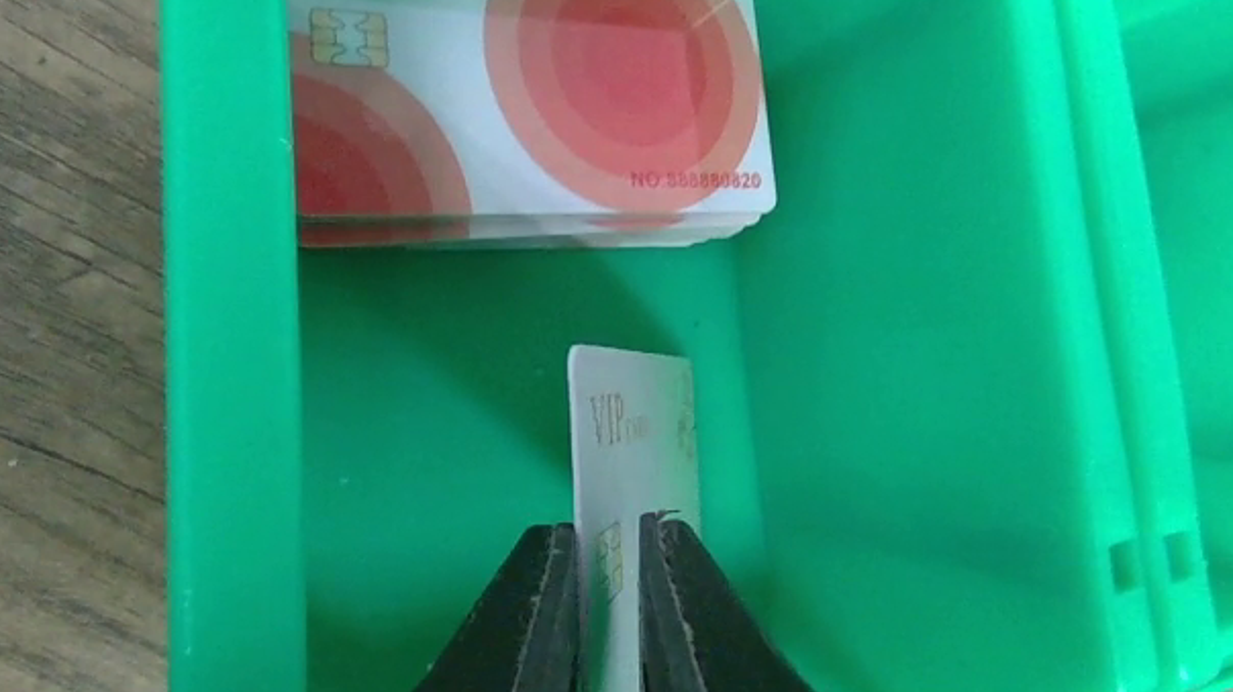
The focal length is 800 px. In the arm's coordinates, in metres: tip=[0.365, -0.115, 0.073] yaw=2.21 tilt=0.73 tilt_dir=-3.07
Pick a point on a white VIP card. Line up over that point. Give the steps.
White VIP card: pixel (629, 399)
Spot straight below the gripper: (608, 569)
Error right in the image ≈ 0.011 m
Error up in the image ≈ 0.021 m
Image right, in the arm's axes = (cos(yaw), sin(yaw)) = (cos(2.21), sin(2.21)) = (-0.597, 0.803)
Image up, in the arm's axes = (-sin(yaw), cos(yaw)) = (-0.803, -0.597)
Move = error right * image right + error up * image up = 0.011 * (-0.597, 0.803) + 0.021 * (-0.803, -0.597) = (-0.023, -0.004) m
Target = tip + move = (0.365, -0.115) + (-0.023, -0.004) = (0.342, -0.119) m
Length of the move = sqrt((-0.023)^2 + (-0.004)^2) = 0.023 m
Already lined up (within 0.02 m)? 0.023 >= 0.02, so no
